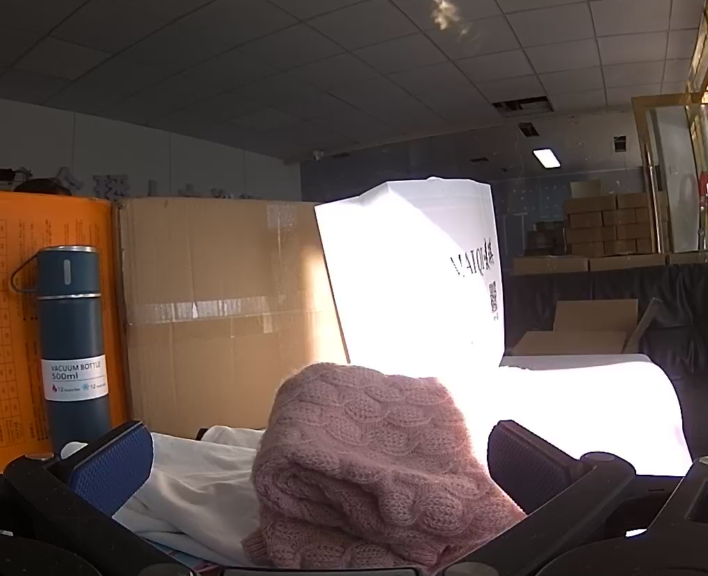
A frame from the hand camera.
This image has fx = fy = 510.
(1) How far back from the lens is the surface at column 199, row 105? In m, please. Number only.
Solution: 4.242
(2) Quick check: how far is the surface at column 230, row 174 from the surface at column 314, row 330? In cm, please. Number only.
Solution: 508.6
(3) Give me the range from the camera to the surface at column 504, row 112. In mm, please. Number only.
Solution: 4964
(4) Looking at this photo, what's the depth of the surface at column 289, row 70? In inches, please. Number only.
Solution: 149.9
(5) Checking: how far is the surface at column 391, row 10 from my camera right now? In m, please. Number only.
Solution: 2.985
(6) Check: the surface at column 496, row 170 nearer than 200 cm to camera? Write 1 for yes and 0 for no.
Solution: 0
